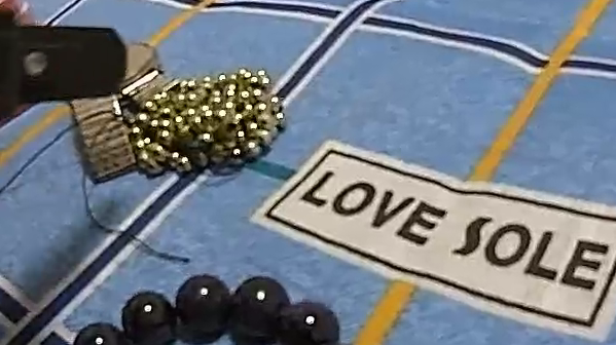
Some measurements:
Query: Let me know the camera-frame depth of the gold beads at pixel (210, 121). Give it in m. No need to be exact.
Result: I'd say 0.19m.
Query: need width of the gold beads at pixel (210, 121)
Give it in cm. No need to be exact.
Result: About 5cm.
